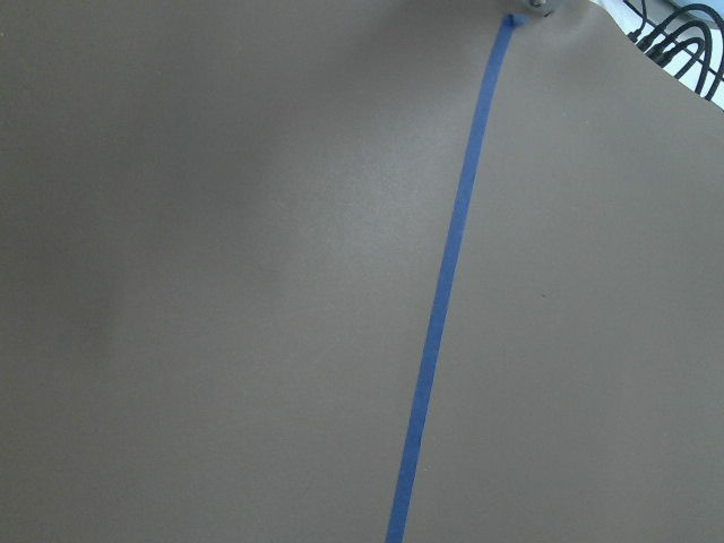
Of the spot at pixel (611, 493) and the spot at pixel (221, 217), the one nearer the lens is the spot at pixel (221, 217).
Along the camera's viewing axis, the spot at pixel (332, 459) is 26.2 centimetres out.
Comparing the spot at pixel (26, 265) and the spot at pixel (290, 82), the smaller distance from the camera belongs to the spot at pixel (26, 265).
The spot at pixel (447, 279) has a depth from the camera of 30.2 centimetres.
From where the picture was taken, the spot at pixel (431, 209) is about 30.3 centimetres away.
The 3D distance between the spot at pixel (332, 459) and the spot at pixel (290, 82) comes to 19.4 centimetres.
